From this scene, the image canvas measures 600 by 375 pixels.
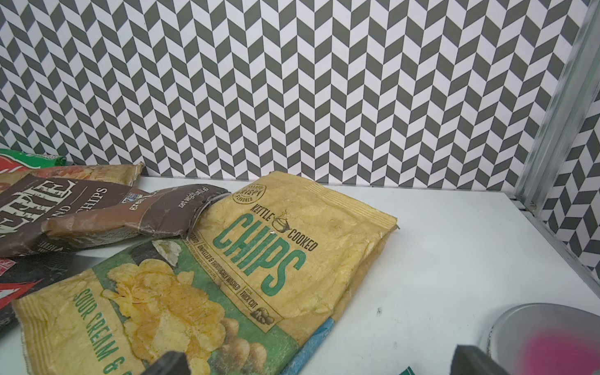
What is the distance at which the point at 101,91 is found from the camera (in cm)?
47.1

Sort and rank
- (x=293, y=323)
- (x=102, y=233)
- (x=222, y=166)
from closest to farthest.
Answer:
(x=293, y=323) → (x=102, y=233) → (x=222, y=166)

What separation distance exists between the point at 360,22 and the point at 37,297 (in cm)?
47.4

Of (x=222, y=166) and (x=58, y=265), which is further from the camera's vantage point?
(x=222, y=166)

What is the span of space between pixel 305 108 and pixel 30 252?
386 millimetres

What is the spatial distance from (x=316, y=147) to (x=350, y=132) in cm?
6.1

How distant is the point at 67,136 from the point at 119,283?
1.320ft

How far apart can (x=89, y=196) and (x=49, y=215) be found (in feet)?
0.19

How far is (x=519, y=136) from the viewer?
17.20 inches

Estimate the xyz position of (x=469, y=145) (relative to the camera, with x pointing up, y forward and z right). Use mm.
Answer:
(63, 450, 272)

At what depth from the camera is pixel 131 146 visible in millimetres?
515

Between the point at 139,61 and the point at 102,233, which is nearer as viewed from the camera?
the point at 102,233

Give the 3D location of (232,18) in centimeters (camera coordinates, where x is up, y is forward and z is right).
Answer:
(22.6, 40.3, -9.7)

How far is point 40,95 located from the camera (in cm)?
48.5

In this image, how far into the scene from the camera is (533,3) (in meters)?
0.36

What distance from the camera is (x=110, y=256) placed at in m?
0.29

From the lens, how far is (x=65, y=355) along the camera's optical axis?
210 millimetres

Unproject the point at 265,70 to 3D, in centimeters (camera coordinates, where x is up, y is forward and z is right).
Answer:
(16.8, 43.1, -5.2)

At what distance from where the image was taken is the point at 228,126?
479mm

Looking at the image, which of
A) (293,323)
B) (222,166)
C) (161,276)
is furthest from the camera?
(222,166)

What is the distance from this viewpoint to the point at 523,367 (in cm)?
21.1

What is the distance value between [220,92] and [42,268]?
1.036 ft
